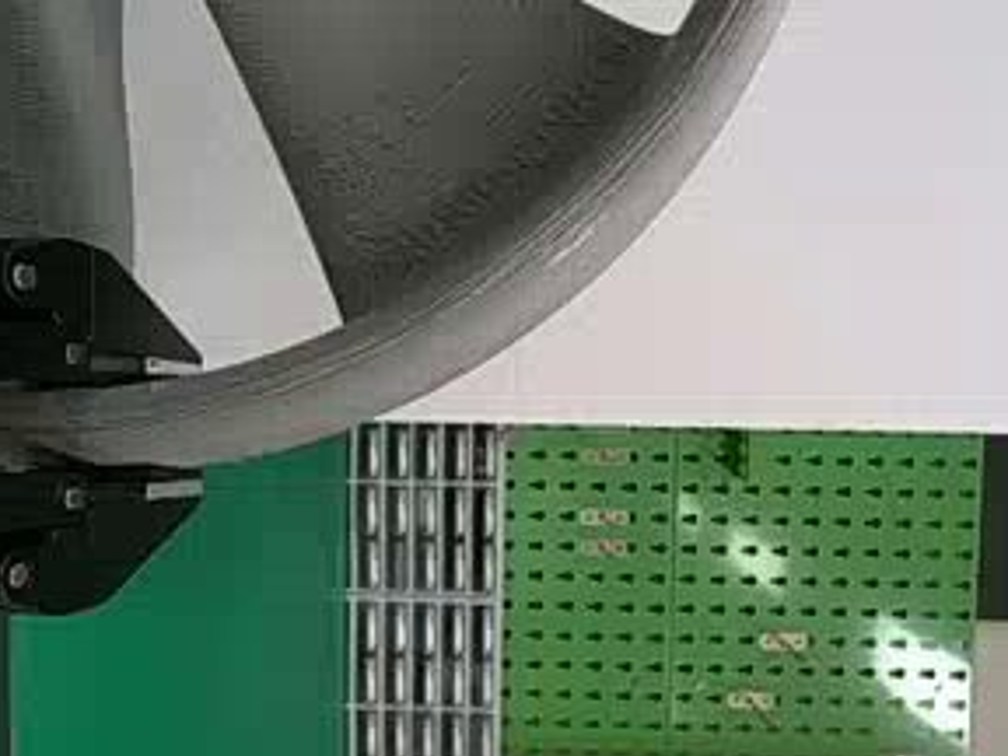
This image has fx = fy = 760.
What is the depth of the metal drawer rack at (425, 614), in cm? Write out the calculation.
True size ≈ 21.7 cm
Edge pixels: (347, 620), (498, 623)
Apparent size = √((498 - 347)² + (623 - 620)²) = 151 px
Depth = focal length × true size / apparent size = 760 × 21.7 / 151 = 109.2 cm
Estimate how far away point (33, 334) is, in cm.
11.2
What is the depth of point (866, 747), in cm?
122.3
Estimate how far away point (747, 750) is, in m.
1.233
